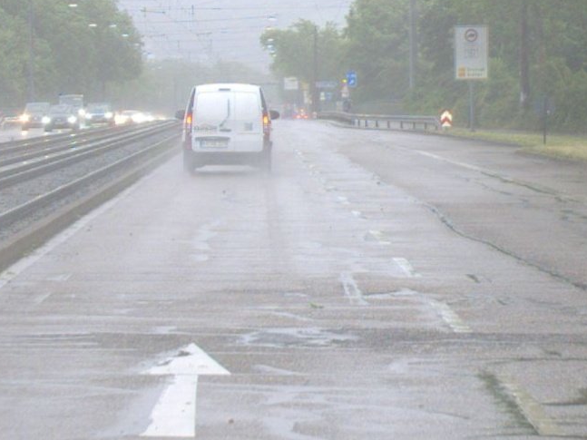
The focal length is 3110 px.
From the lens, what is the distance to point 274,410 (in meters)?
15.3

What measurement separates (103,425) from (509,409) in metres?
2.08

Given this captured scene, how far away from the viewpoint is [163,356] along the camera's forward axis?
18.1 m

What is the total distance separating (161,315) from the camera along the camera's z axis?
21.5 metres

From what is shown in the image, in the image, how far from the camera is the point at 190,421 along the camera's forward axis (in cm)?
1466

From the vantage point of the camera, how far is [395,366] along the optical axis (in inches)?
702

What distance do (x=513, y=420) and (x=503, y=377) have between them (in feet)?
7.38

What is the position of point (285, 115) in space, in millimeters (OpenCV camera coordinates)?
(-164, -2004, 60083)

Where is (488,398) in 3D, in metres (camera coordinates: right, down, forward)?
(0.99, 0.90, 15.72)

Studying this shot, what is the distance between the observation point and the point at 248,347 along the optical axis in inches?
746

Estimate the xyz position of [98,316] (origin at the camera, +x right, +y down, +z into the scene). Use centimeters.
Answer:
(-134, 66, 2144)

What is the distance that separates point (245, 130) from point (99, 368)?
140 feet

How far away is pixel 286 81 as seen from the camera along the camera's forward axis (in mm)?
60397

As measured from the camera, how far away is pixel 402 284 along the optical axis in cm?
2477

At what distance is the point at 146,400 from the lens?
1578 centimetres
